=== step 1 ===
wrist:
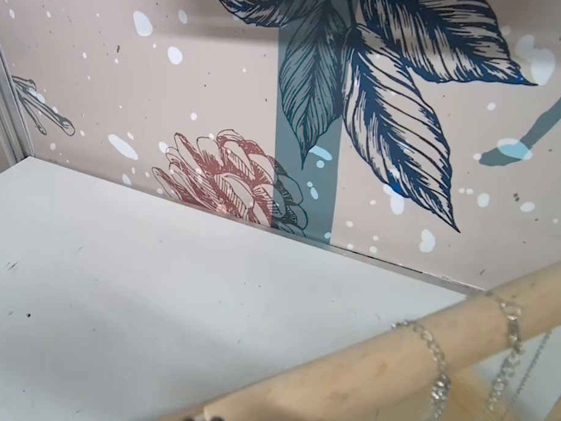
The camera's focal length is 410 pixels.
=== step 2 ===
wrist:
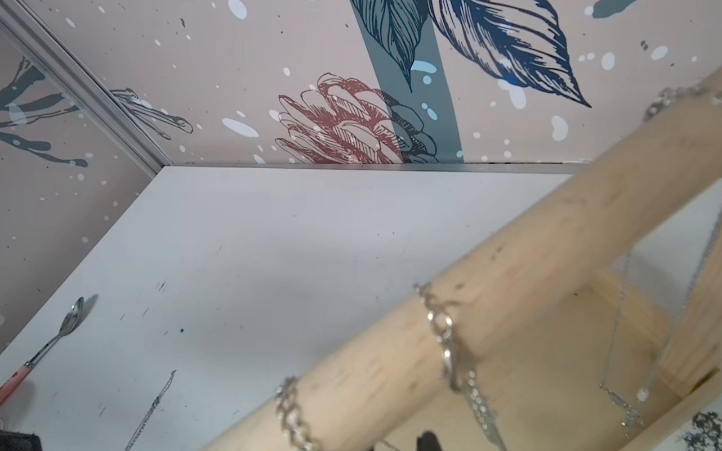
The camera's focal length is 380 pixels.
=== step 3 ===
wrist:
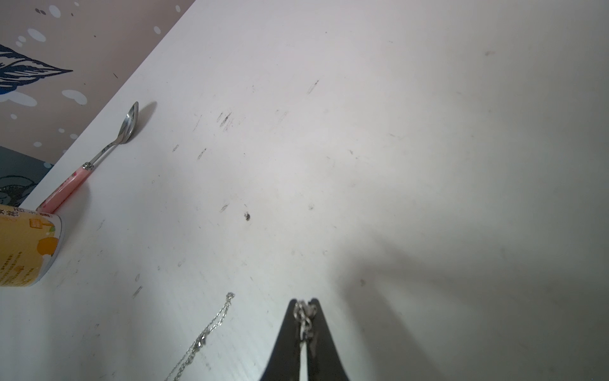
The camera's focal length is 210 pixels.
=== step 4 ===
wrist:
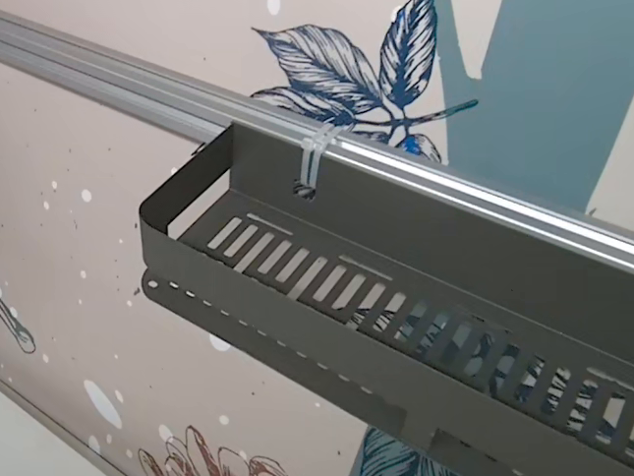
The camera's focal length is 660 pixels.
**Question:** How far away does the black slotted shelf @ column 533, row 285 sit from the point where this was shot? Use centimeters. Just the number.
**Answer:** 44.5

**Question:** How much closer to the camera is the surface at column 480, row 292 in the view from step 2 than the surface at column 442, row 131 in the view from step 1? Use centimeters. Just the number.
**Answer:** 40.7

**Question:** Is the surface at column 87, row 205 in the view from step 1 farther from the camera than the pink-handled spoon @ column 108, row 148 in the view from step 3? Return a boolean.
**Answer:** True

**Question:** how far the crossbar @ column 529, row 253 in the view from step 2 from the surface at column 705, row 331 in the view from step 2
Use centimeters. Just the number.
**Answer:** 18.6

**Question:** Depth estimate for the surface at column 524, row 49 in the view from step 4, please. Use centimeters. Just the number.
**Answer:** 46.5

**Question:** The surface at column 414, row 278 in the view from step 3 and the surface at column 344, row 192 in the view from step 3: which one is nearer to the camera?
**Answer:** surface at column 414, row 278 in the view from step 3

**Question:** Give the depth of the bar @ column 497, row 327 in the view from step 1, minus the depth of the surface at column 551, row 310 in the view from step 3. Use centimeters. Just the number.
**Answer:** 6.2

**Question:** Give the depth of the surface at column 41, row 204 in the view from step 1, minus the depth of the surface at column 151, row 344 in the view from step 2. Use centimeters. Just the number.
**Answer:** 13.1

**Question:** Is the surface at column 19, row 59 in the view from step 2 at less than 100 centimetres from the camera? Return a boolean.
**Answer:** True

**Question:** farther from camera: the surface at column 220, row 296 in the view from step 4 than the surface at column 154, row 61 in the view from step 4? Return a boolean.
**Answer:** False

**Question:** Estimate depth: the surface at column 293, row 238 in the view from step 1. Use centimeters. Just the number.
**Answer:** 61.3

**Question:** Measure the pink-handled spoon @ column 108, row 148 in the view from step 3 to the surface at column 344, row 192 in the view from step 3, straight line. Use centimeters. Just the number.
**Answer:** 29.4

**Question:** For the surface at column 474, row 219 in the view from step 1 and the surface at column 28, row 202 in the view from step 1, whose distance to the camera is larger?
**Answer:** surface at column 28, row 202 in the view from step 1

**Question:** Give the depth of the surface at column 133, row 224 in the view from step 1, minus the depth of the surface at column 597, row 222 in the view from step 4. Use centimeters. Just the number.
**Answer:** 14.5

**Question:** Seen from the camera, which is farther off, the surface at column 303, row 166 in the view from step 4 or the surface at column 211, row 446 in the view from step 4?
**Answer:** surface at column 211, row 446 in the view from step 4

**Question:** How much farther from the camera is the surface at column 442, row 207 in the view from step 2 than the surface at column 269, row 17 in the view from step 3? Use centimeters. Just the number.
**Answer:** 18.7

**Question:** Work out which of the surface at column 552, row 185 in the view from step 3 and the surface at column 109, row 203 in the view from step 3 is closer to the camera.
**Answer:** surface at column 552, row 185 in the view from step 3

